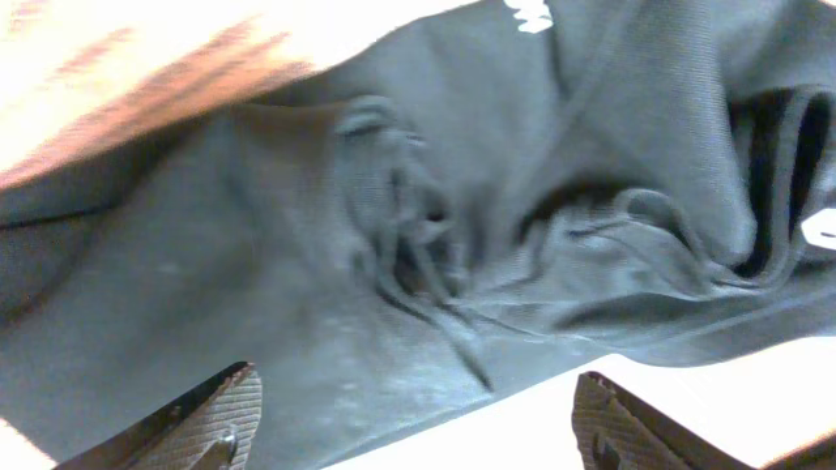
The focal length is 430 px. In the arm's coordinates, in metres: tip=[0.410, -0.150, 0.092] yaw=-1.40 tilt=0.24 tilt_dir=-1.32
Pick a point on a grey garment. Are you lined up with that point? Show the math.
Grey garment: at (506, 204)
Spot straight below the gripper: (363, 217)
Gap right in the image ≈ 0.060 m
Gap up in the image ≈ 0.007 m
Image right, in the arm's axes = (cos(yaw), sin(yaw)) = (cos(-1.40), sin(-1.40)) = (0.170, -0.985)
Image up, in the arm's axes = (-sin(yaw), cos(yaw)) = (0.985, 0.170)
Move = gap right × image right + gap up × image up = 0.060 × (0.170, -0.985) + 0.007 × (0.985, 0.170) = (0.017, -0.058) m
Target = tip + move = (0.410, -0.150) + (0.017, -0.058) = (0.427, -0.208) m
Length of the move = √(0.017² + (-0.058)²) = 0.060 m
Lined up (within 0.02 m)? 0.060 ≥ 0.02, so no
